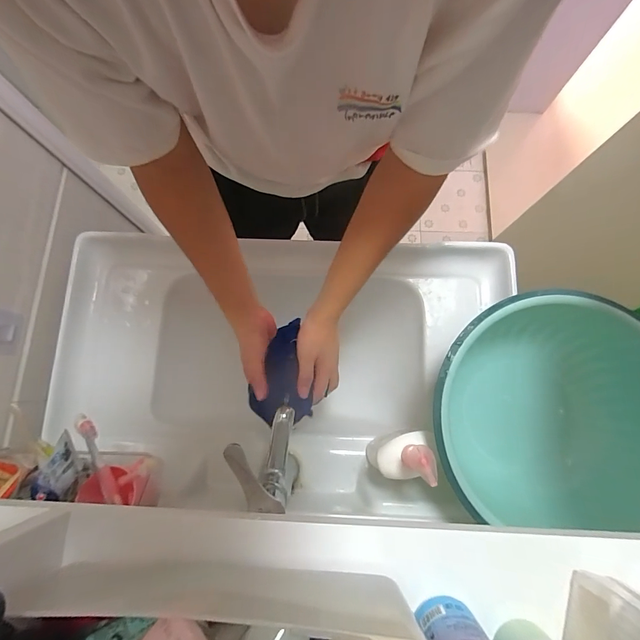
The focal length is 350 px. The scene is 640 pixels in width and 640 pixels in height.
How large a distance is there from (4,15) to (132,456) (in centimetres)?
46.8

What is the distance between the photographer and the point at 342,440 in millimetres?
615

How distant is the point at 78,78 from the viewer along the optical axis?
0.270 meters

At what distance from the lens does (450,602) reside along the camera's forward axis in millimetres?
233

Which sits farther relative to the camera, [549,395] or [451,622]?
[549,395]

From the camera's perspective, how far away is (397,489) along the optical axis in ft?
1.814

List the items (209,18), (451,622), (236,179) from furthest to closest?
(236,179) → (209,18) → (451,622)

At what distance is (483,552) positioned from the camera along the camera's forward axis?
268 millimetres

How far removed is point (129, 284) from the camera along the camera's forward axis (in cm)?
66.1

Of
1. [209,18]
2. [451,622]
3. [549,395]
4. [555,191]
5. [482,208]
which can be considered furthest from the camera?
[482,208]

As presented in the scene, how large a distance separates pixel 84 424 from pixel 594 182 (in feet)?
3.500

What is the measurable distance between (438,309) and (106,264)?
24.49 inches

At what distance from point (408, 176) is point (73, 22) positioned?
1.107 ft

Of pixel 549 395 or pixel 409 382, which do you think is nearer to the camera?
pixel 549 395

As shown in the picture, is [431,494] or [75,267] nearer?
[431,494]

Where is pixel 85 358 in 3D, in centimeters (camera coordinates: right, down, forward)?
(-41.7, 6.9, 61.9)

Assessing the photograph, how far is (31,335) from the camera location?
1.927ft

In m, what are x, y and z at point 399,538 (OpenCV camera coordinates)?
(0.063, 0.172, 0.274)

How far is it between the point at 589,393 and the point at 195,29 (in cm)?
65.2

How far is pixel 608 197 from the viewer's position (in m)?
0.749

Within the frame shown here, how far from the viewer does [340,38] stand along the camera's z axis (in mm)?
259

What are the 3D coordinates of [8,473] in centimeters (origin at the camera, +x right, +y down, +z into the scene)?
(-43.9, 21.7, 49.1)

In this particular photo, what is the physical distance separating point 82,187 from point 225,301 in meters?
0.451
